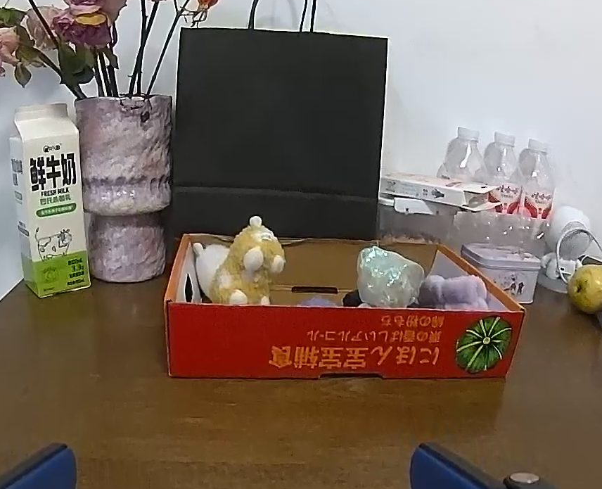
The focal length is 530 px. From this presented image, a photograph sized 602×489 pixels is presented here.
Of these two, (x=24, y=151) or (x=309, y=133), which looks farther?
(x=309, y=133)

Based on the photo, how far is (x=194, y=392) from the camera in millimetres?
414

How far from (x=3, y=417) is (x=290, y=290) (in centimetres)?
38.9

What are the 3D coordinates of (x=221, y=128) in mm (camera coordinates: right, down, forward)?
(-94, -142, 621)

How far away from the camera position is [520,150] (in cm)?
77.6

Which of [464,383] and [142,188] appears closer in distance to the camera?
[464,383]

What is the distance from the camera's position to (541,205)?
2.454ft

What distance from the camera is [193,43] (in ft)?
1.955

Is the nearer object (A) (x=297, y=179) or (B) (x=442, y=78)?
(A) (x=297, y=179)

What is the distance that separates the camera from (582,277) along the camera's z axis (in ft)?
2.195

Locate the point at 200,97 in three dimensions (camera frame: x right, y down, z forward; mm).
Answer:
(-117, -180, 611)

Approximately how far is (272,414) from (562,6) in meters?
0.768

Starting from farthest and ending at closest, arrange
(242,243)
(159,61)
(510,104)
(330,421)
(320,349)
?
(510,104) → (159,61) → (242,243) → (320,349) → (330,421)

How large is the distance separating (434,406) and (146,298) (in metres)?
0.360

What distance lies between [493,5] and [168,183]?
1.824 feet

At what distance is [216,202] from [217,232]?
1.50 inches

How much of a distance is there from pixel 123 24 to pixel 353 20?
323mm

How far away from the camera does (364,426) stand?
0.388 metres

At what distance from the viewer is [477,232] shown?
751mm

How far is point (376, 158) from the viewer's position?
63.7 cm

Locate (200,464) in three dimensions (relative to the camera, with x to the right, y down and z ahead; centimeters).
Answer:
(-6.6, 14.7, 32.6)

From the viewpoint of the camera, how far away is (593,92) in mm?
761

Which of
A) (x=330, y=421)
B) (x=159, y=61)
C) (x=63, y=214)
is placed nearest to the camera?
(x=330, y=421)
